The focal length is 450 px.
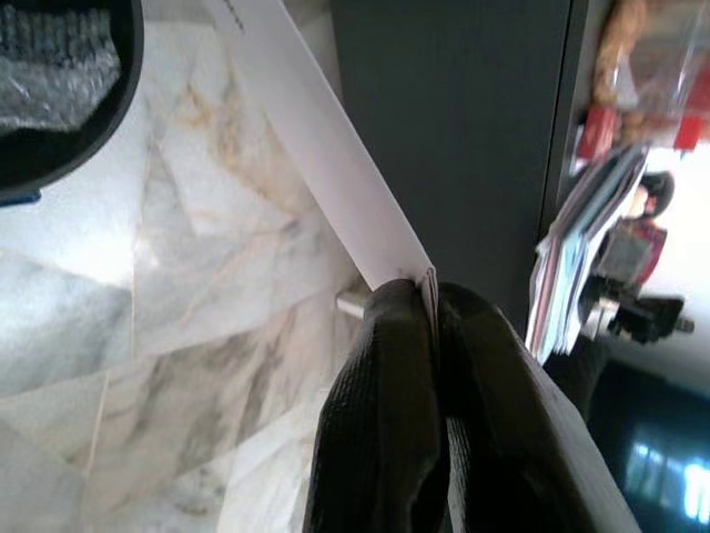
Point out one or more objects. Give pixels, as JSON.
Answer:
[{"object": "white sheet", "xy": [323, 146]}]

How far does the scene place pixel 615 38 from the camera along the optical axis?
0.502 m

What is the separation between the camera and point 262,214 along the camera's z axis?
922 millimetres

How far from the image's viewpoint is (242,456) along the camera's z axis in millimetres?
1121

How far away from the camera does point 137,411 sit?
2.770ft

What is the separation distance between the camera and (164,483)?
3.122ft

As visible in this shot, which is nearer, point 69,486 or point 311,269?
point 69,486

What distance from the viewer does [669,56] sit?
19.74 inches

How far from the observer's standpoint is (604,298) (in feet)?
2.056

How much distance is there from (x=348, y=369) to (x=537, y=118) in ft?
1.768

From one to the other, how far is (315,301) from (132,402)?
1.538 ft

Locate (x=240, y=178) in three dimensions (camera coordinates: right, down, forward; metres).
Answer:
(-0.215, -0.159, 0.853)

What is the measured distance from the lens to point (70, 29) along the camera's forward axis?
37.7cm

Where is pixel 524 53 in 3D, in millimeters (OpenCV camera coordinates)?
(189, -231, 498)

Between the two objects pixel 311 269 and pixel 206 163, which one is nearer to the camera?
pixel 206 163

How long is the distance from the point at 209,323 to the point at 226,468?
1.365ft

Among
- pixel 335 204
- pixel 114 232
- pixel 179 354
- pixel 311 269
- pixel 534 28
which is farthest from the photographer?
pixel 311 269

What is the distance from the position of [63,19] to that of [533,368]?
0.469 metres
